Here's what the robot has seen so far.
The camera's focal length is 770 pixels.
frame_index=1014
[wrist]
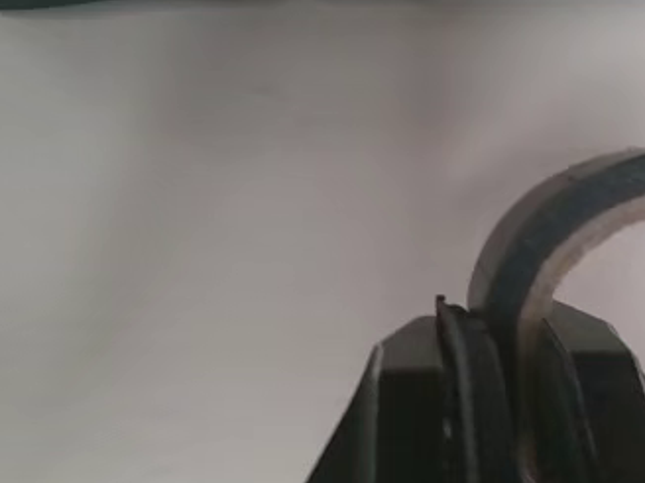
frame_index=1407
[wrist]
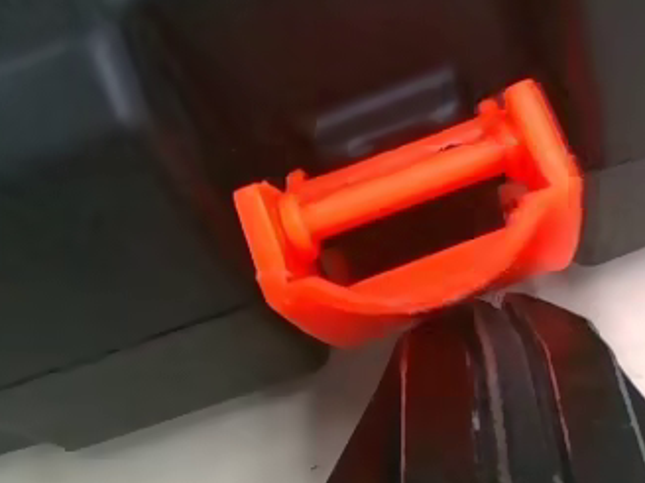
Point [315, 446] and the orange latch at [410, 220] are 4.3cm apart.
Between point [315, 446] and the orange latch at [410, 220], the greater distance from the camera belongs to point [315, 446].
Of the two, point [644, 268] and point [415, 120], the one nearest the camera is point [415, 120].
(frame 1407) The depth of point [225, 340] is 8.8cm.
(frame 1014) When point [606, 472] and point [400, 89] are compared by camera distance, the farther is point [400, 89].
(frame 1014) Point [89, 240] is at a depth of 12.0cm.
